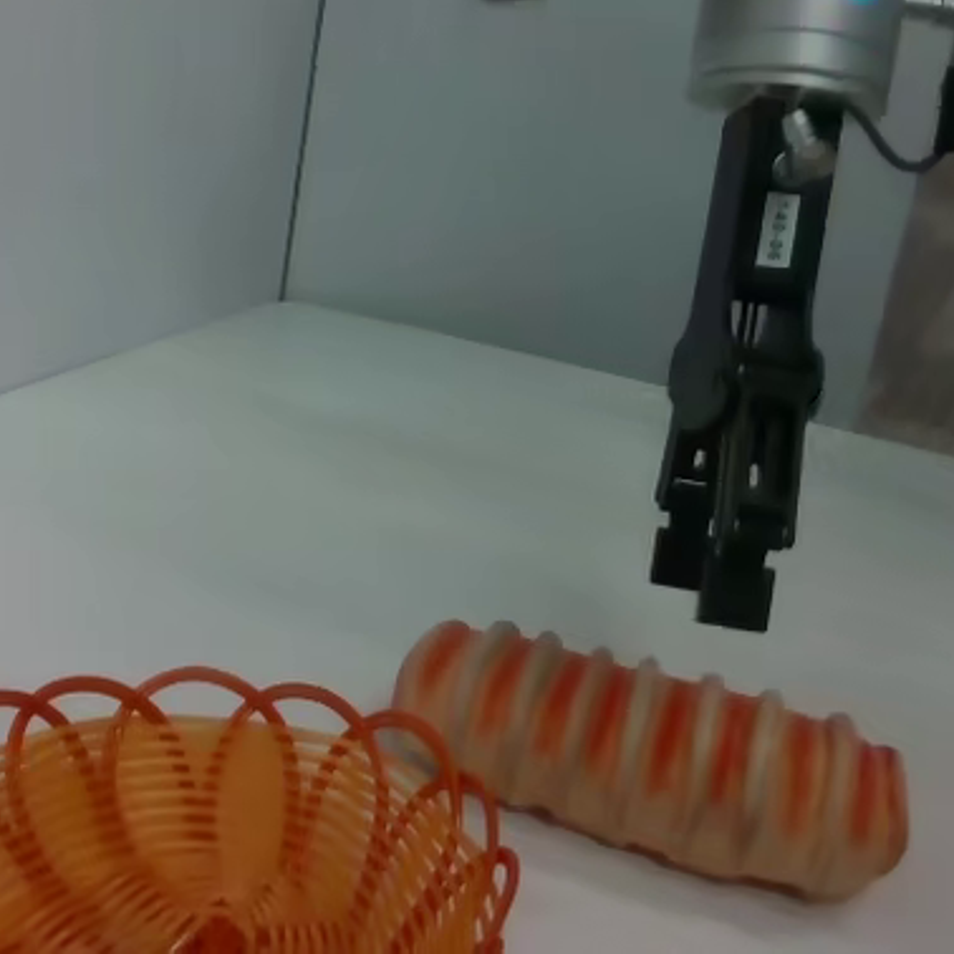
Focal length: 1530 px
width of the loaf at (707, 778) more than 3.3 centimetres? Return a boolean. True
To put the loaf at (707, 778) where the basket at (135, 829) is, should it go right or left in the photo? left
